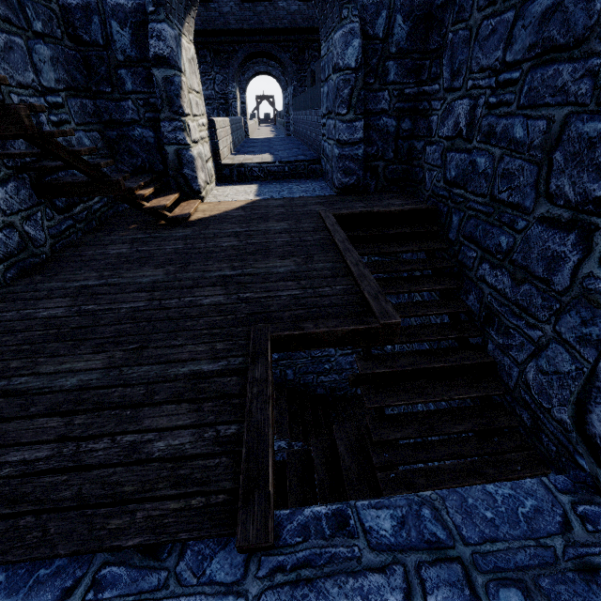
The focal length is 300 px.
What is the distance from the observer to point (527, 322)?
366 centimetres

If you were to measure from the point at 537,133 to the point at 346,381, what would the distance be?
25.6ft

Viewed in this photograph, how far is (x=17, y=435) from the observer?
5.64 ft

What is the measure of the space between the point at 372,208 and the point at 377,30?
2.98 metres

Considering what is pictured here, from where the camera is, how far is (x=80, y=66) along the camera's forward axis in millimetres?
4902

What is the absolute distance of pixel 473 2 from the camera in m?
4.13

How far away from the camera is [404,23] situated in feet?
16.9

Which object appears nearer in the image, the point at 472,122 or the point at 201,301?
the point at 201,301

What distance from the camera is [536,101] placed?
10.8ft

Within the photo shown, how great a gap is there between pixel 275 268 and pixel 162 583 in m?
2.75

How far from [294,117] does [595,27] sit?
14.5 metres

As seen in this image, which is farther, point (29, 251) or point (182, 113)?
point (182, 113)

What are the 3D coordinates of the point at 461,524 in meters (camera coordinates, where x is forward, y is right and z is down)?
(1.30, 0.70, 0.97)

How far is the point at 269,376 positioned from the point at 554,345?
10.8 ft

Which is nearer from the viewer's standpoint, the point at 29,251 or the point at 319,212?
the point at 29,251

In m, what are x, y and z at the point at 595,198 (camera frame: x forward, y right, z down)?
(2.77, 2.72, -0.94)

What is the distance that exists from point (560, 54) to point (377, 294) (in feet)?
9.99

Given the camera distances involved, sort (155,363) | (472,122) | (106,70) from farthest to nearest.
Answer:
(106,70) → (472,122) → (155,363)

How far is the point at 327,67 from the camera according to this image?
6.28 meters

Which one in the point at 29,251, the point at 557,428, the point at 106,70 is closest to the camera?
the point at 557,428

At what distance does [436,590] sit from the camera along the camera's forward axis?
1123 mm

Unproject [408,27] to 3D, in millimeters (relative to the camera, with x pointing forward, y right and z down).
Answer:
(5184, 1855, -4706)

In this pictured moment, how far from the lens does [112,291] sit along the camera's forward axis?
3131mm
